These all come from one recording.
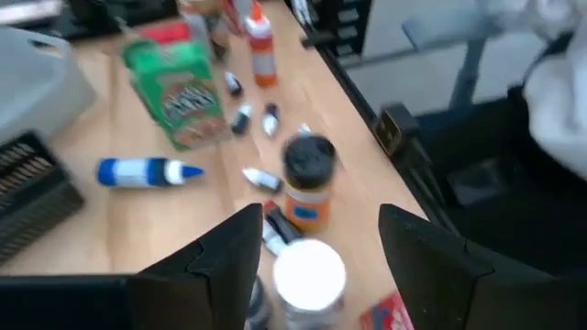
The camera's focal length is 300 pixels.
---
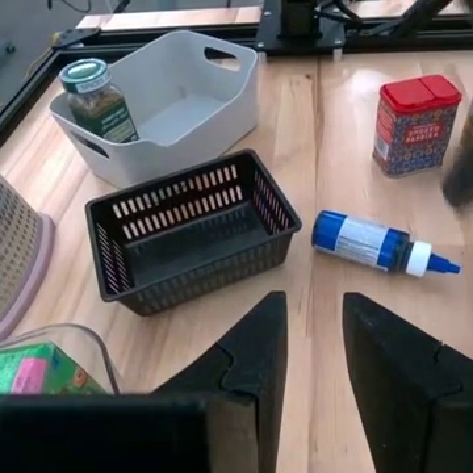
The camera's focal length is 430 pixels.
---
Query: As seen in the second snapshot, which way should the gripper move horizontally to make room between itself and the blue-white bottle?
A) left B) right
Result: A
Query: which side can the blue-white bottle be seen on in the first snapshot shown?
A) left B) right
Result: A
